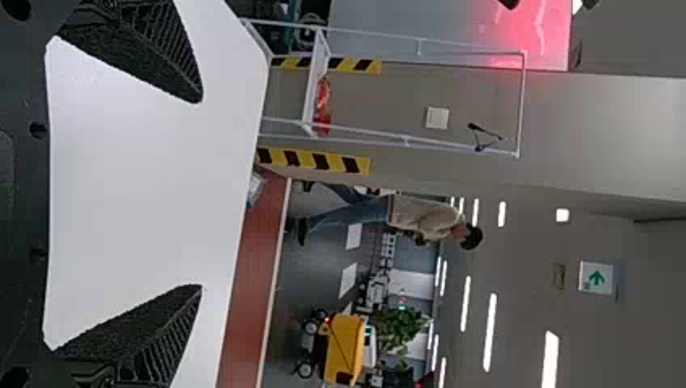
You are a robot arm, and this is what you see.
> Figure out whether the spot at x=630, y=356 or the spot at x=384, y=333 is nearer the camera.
spot at x=630, y=356
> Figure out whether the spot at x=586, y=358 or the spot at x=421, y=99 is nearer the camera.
spot at x=421, y=99
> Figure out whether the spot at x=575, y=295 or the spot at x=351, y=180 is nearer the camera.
spot at x=351, y=180
